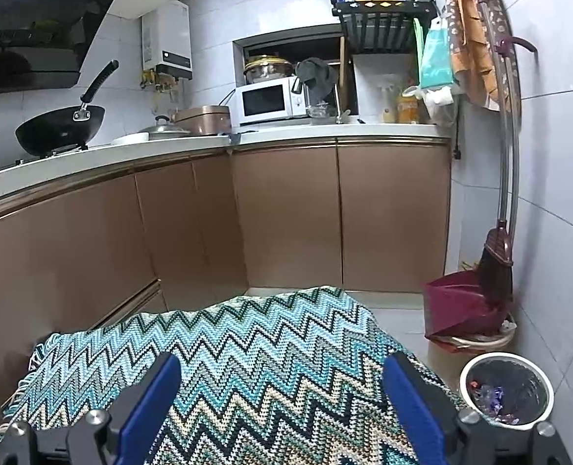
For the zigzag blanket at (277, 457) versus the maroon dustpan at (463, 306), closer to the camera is the zigzag blanket.
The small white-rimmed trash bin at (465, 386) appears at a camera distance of 49.1 cm.
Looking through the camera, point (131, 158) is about 68.1 cm away.
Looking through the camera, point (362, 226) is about 121.6 cm away.
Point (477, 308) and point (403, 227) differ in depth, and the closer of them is point (477, 308).
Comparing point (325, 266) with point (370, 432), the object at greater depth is point (325, 266).
